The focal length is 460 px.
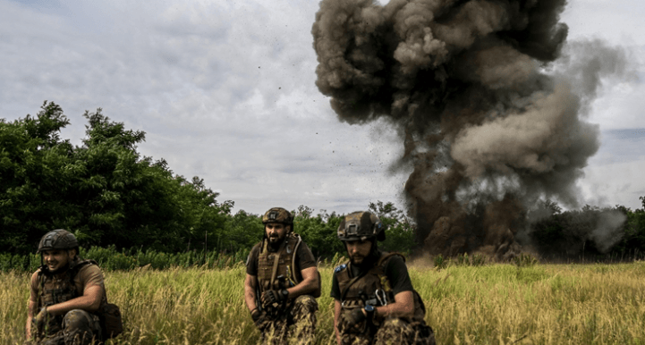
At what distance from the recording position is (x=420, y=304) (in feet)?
11.6

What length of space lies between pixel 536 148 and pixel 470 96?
24.0 ft

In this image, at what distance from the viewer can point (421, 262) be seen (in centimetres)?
3133

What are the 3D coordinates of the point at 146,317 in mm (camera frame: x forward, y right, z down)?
(5122, -1931, 1596)

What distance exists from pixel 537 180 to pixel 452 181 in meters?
6.01

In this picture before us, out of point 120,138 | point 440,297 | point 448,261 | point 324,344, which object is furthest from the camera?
point 120,138

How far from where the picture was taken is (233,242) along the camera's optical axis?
33.7 m

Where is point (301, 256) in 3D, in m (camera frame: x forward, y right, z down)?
(4.72, -0.22, 0.87)

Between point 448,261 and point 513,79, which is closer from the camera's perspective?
point 448,261

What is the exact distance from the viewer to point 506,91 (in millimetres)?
33461

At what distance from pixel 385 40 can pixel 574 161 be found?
16534mm

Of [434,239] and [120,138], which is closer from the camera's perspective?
[120,138]

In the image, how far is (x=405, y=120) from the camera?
36334 millimetres

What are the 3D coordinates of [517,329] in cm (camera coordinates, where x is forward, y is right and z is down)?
(488, 211, 169)

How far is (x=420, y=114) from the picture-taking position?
35758mm

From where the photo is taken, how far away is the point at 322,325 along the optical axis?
5.27 metres

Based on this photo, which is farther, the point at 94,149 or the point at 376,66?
the point at 376,66

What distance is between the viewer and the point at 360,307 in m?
3.48

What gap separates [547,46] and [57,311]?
39.2 metres

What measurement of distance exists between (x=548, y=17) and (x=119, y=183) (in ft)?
107

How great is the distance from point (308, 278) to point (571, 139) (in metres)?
32.9

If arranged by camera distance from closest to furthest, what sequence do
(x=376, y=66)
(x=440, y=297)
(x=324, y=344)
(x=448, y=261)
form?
1. (x=324, y=344)
2. (x=440, y=297)
3. (x=448, y=261)
4. (x=376, y=66)

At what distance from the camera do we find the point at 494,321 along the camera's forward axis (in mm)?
5457
